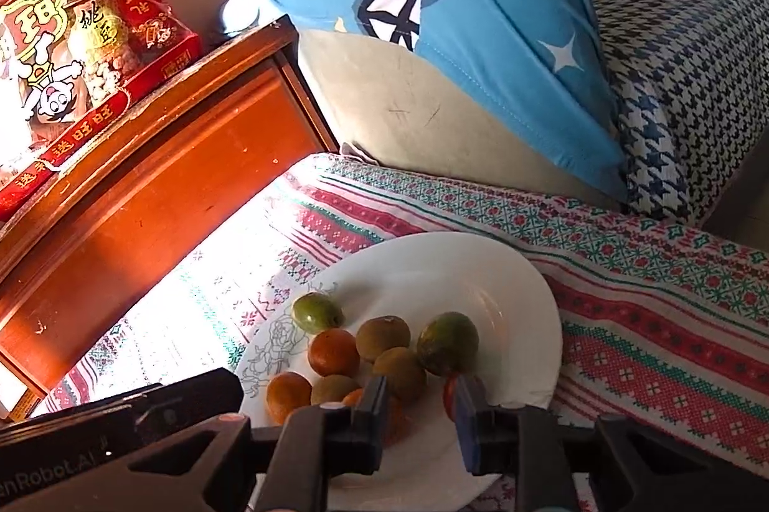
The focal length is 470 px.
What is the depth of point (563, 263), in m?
0.247
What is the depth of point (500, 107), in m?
0.264
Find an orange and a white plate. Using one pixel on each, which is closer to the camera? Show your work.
Orange: pixel (334, 353), depth ≈ 24.5 cm
White plate: pixel (413, 277), depth ≈ 29.2 cm
Depths: 24.5 < 29.2
Closer to the camera: orange
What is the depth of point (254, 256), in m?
0.403
